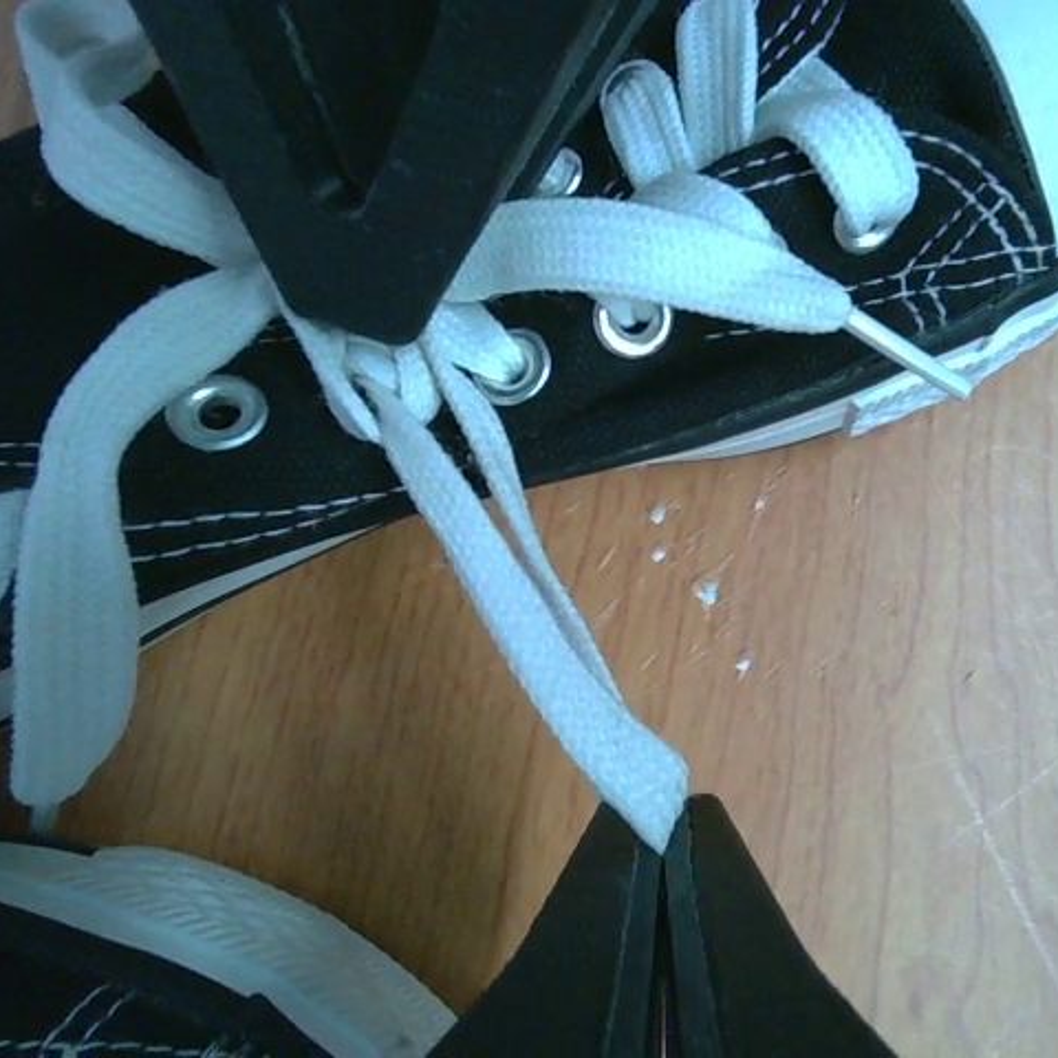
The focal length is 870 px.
Input: To swap the metal eyelet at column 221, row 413 and the shoe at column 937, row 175, which way should someone at the camera slide the shoe, right or left?
Output: left
Input: Which way should the wrist shift in the image, left or right, to go from hovering above the white sole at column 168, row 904 to hovering above the shoe?
Output: right
